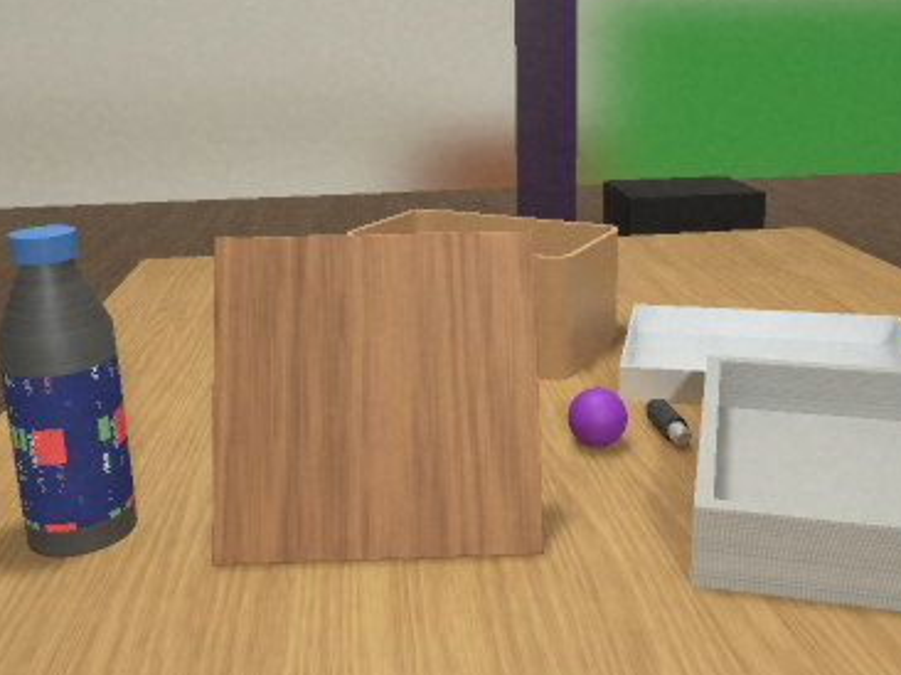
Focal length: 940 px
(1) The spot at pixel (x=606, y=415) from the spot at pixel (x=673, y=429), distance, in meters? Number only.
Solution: 0.046
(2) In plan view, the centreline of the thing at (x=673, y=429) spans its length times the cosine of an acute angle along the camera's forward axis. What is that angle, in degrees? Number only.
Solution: 8
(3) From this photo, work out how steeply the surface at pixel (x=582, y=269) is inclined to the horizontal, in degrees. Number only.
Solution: 90
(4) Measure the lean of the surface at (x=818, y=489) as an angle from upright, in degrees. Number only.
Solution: 90
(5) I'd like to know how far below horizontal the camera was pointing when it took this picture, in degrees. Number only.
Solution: 19
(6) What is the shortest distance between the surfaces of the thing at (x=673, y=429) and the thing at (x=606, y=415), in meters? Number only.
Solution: 0.023
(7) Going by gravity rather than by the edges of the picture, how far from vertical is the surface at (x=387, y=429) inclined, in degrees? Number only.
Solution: 21
